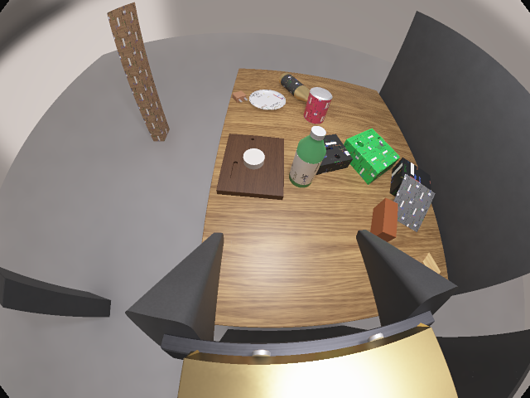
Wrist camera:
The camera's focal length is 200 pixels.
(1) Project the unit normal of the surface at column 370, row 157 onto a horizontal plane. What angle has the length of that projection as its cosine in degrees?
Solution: 89 deg
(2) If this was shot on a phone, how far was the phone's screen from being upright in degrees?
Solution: 62 deg
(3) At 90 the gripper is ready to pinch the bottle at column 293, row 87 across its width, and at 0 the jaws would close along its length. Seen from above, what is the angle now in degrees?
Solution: 62 deg
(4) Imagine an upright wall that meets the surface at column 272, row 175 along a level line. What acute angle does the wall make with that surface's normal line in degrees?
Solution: 0 deg
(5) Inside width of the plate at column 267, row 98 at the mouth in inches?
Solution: 5.1in
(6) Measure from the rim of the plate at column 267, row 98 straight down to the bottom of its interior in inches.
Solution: 0.4in
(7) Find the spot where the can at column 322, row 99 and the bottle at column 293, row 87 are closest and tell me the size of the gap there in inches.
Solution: 0.5in
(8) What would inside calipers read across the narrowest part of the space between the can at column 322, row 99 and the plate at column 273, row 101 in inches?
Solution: 2.9in
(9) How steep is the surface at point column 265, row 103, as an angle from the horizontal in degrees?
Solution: 1 deg
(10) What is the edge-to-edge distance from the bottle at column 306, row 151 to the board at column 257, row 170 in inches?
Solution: 0.6in
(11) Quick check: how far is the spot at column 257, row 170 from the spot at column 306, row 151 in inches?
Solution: 5.8in
